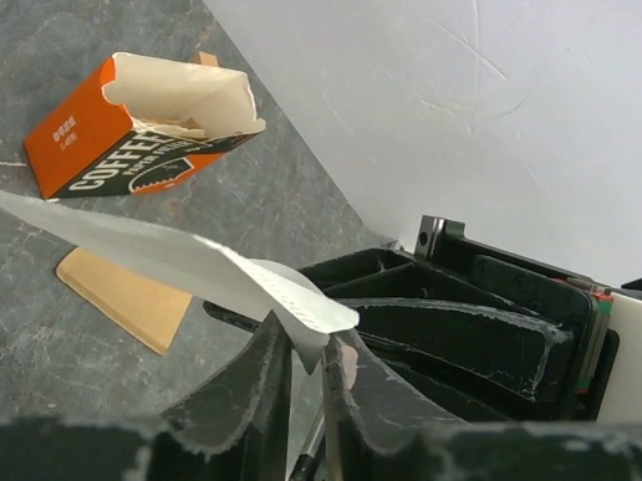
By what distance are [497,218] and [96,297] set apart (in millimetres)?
540

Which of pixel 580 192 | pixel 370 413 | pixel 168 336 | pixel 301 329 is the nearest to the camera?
pixel 370 413

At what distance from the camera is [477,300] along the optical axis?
0.18 meters

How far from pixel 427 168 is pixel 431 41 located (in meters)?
0.17

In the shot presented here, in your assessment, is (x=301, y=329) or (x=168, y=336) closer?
(x=301, y=329)

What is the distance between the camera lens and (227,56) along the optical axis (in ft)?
2.17

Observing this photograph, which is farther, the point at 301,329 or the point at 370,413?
the point at 301,329

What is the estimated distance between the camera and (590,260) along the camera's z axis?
29.24 inches

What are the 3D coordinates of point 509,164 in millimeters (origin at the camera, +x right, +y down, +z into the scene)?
(243, -98, 700)

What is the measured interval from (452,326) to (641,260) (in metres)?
0.67

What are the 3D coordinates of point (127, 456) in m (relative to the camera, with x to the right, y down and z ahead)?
(-0.012, 0.013, 0.031)

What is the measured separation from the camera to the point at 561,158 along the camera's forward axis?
0.67 metres

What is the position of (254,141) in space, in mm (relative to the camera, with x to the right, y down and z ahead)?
(-81, -120, 651)

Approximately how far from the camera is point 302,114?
29.05 inches

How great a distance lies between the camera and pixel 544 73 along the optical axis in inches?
24.52

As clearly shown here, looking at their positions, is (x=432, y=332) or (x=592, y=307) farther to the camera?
(x=432, y=332)

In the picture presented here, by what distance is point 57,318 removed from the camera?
399mm

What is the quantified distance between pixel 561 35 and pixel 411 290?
20.05 inches

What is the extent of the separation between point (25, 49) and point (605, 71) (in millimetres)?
584

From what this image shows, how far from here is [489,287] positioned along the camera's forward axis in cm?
18.6

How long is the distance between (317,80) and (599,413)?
2.053 ft

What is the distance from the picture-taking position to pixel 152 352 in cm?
45.1

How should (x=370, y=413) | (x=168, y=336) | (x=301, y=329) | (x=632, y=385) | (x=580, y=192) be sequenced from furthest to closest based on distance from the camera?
(x=580, y=192)
(x=168, y=336)
(x=632, y=385)
(x=301, y=329)
(x=370, y=413)
